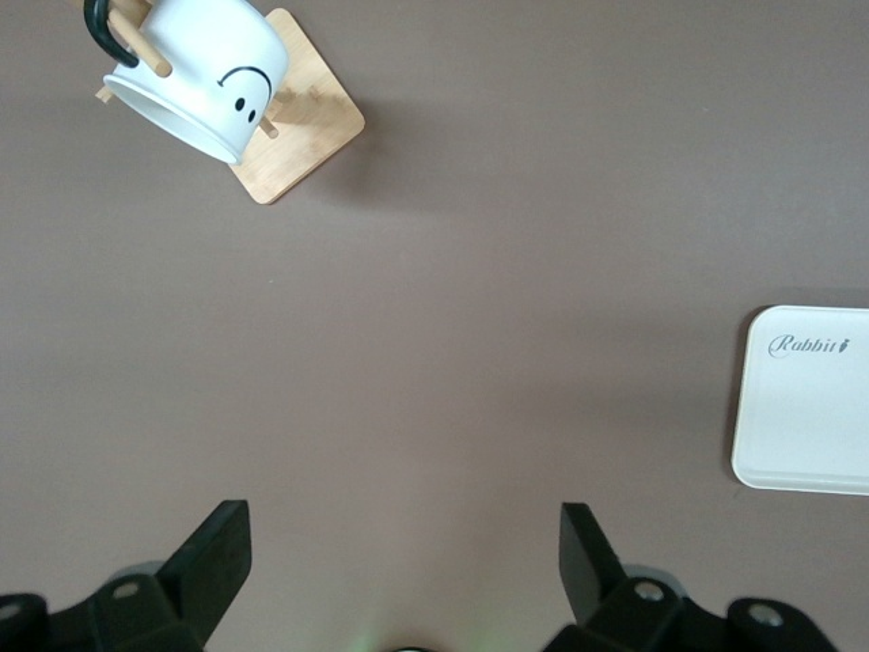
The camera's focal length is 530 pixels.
vertical gripper-frame offset to the white cup at (227, 57), in metres?
Answer: Up: 0.222 meters.
From the jaws, how far left or right is the white cup at (227, 57), in metres?
Answer: Left: 0.125 meters.
Sideways and up-down adjustment to point the claw at the black handle at (128, 61), in metres?
Answer: Left: 0.180 meters; up: 0.213 meters.
